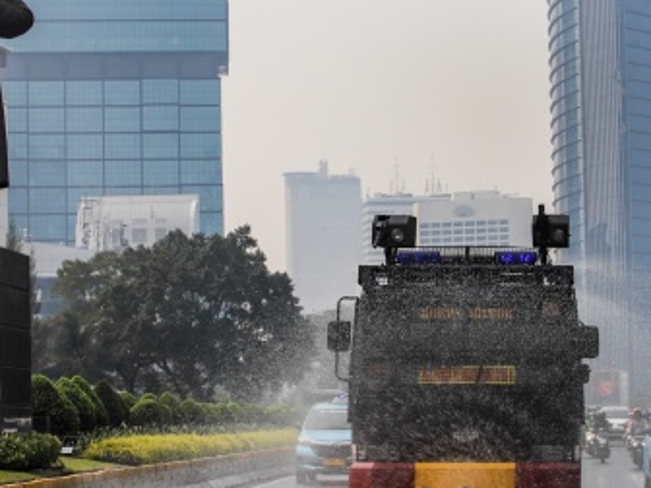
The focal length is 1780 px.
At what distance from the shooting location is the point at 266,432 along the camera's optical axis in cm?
5313

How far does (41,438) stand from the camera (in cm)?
2691

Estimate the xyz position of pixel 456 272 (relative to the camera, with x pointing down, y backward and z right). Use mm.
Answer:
(316, -20003, 1472)

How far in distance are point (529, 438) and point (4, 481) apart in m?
8.19

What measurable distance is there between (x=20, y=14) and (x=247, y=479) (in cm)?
1685

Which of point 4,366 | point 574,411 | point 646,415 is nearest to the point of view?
point 574,411

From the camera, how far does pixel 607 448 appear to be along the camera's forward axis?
177ft

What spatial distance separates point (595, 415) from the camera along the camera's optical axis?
180 feet

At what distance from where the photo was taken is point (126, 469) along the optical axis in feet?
96.5

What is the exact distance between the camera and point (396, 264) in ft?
65.7

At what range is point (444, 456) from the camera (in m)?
19.6

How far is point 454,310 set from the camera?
1980cm

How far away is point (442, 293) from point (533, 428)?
1810 mm

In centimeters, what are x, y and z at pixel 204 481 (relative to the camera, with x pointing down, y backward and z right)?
(488, -3665, -249)

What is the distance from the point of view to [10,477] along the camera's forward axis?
82.3ft

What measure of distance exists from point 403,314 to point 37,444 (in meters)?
8.79

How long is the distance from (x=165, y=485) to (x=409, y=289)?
537 inches

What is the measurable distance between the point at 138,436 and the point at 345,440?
4.36m

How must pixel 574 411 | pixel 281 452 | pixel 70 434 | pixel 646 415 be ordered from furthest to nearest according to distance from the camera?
pixel 646 415, pixel 281 452, pixel 70 434, pixel 574 411

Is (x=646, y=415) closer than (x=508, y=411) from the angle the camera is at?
No

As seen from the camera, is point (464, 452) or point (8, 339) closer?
point (464, 452)

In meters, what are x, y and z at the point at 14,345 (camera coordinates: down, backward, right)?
(1.57, -27.63, -4.81)

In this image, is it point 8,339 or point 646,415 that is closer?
point 8,339
